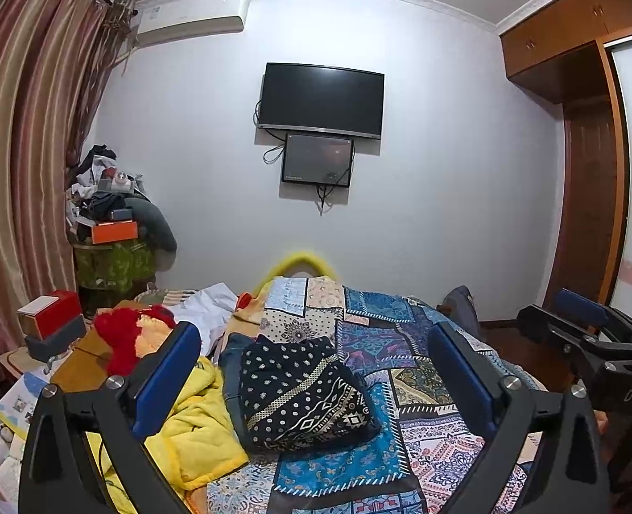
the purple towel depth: not in frame
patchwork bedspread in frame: yes
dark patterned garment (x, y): <304, 400>
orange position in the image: not visible
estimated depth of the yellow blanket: 40 cm
